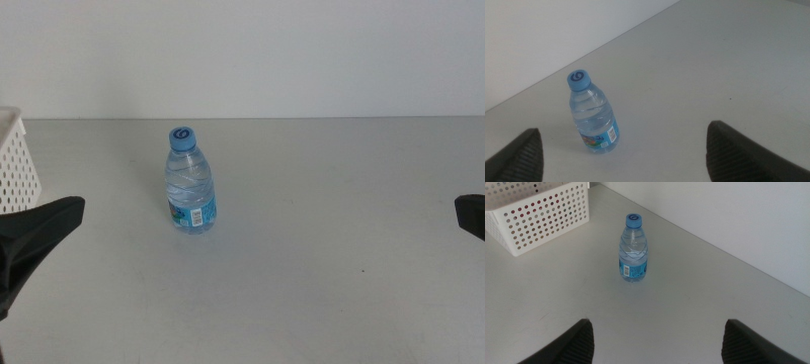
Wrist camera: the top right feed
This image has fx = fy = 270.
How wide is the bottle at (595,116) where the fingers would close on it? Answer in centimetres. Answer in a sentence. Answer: In reality, the bottle at (595,116) is 6.1 cm wide.
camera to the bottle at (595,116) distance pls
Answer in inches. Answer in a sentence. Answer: The bottle at (595,116) appears at a camera distance of 16.4 in.
